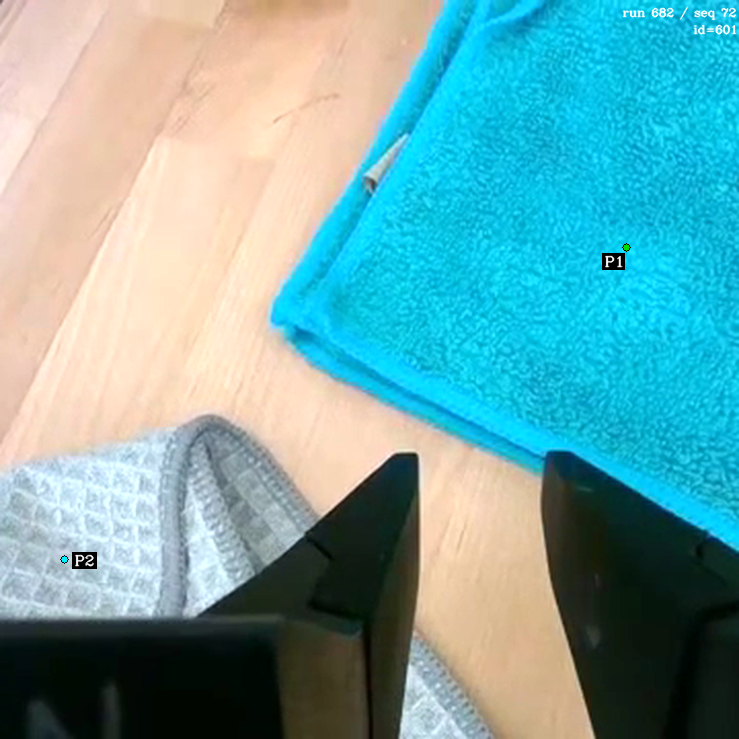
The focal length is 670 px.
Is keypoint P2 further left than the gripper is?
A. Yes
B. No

A. Yes

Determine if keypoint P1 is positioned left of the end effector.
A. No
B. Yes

A. No

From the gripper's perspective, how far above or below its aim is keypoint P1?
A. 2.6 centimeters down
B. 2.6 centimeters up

B. 2.6 centimeters up

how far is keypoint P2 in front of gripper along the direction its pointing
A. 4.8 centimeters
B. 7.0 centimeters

A. 4.8 centimeters

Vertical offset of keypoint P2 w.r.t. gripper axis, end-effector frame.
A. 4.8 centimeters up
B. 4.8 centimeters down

B. 4.8 centimeters down

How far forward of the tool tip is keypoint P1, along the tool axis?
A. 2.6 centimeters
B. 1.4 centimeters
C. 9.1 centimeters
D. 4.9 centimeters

C. 9.1 centimeters

